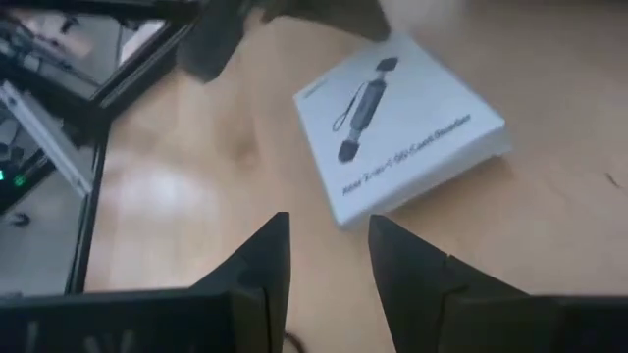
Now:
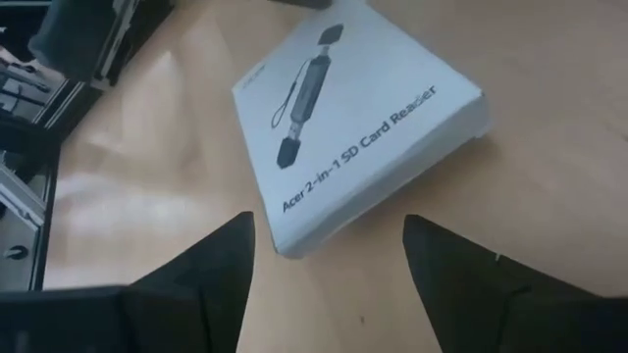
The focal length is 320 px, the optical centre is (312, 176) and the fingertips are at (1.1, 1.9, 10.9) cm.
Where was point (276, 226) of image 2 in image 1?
[336, 205]
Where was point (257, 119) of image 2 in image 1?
[319, 123]
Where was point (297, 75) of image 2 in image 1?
[356, 92]
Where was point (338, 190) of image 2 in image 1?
[391, 182]
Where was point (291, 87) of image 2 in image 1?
[351, 102]
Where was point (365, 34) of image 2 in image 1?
[416, 68]
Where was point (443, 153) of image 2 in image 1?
[470, 164]
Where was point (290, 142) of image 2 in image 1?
[350, 144]
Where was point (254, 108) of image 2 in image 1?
[316, 114]
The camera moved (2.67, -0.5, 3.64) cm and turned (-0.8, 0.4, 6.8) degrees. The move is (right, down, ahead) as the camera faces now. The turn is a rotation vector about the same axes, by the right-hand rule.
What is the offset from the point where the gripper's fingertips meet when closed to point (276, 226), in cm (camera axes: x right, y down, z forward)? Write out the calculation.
Match in image 1: (336, 205)
Lens distortion: small
Without the rotation = (336, 205) rotated by (0.8, -0.4, -6.8) degrees = (337, 198)
Shift in x = 337 - 276 = 61 px
Pixels from centre = 337 - 312 = 25 px
Depth = (focal length * move right - pixels from centre * move ahead) / shift = (320 * 2.67 - 25 * 3.64) / 61 = (854.4 - 91) / 61 = 763.4 / 61 = 12.5 cm
Right of the camera = (x - centre x) * depth / focal length = (276 - 312) * 12.5 / 320 = -1.4 cm
Down from the camera = (y - centre y) * depth / focal length = (226 - 176) * 12.5 / 320 = 2.0 cm
From the fingertips = (right, down, depth) - fingertips = (-1.4, 2.0, 12.5) - (1.1, 1.9, 10.9) = (-2.5, 0.1, 1.6) cm
If I closed now, would that point be between the fingertips? maybe
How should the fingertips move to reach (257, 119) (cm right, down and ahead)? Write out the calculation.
Match in image 1: (319, 123)
Lens distortion: small
Without the rotation = (319, 123) rotated by (0.8, -0.4, -6.8) degrees = (310, 118)
Shift in x = 310 - 257 = 53 px
Pixels from centre = 310 - 312 = -2 px
Depth = (focal length * move right - pixels from centre * move ahead) / shift = (320 * 2.67 - (-2) * 3.64) / 53 = (854.4 - (-7.28)) / 53 = 861.68 / 53 = 16.3 cm
Right of the camera = (x - centre x) * depth / focal length = (257 - 312) * 16.3 / 320 = -2.8 cm
Down from the camera = (y - centre y) * depth / focal length = (119 - 176) * 16.3 / 320 = -2.9 cm
From the fingertips = (right, down, depth) - fingertips = (-2.8, -2.9, 16.3) - (1.1, 1.9, 10.9) = (-3.9, -4.8, 5.4) cm
If I closed now, would that point be between the fingertips? no
